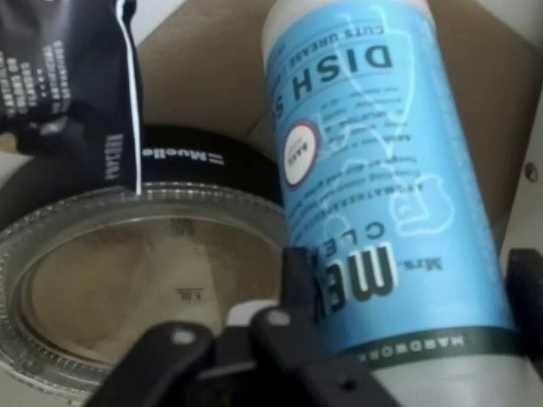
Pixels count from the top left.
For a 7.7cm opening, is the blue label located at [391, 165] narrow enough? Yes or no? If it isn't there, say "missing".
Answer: yes
